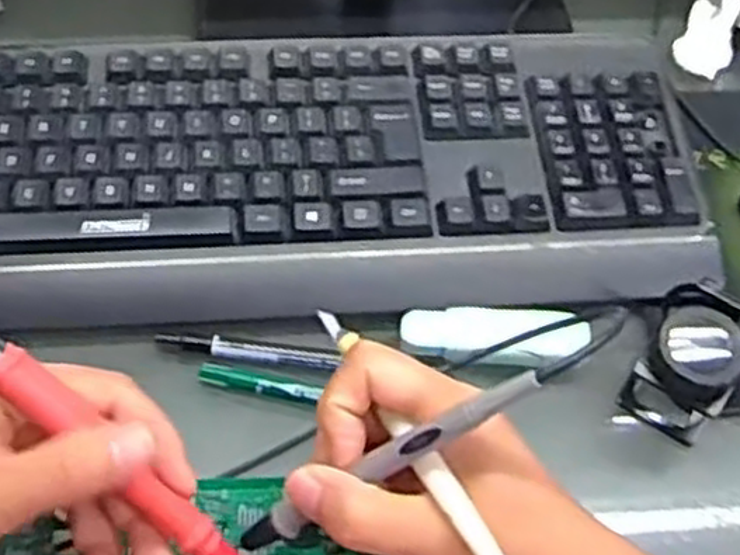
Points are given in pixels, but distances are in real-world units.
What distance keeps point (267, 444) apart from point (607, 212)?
20.4 centimetres

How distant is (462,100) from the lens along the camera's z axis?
502mm

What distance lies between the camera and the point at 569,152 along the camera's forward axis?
49.2cm

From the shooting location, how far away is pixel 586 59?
20.62 inches

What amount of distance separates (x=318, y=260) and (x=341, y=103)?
90 millimetres

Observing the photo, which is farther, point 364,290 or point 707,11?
point 707,11

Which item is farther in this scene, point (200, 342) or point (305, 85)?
point (305, 85)

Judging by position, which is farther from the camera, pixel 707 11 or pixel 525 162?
pixel 707 11

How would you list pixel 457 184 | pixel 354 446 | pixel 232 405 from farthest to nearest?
1. pixel 457 184
2. pixel 232 405
3. pixel 354 446

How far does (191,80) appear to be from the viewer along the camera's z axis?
491mm

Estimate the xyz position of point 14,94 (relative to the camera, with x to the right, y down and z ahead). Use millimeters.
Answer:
(-180, -93, 475)

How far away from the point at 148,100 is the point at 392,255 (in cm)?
14.9

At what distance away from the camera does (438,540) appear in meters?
0.318

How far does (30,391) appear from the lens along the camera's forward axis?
304 mm

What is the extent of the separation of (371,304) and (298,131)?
0.321ft

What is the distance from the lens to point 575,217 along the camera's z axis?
47.7 centimetres

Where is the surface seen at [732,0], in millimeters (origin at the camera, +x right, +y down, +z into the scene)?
(221, -169, 584)

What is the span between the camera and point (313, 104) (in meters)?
0.490

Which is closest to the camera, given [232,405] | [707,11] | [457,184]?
[232,405]

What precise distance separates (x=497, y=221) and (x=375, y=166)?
0.219ft

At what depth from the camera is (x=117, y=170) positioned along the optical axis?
46.2 centimetres

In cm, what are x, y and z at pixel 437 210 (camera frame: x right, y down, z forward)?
(3.3, -3.3, 47.2)

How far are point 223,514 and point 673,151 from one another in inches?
11.99
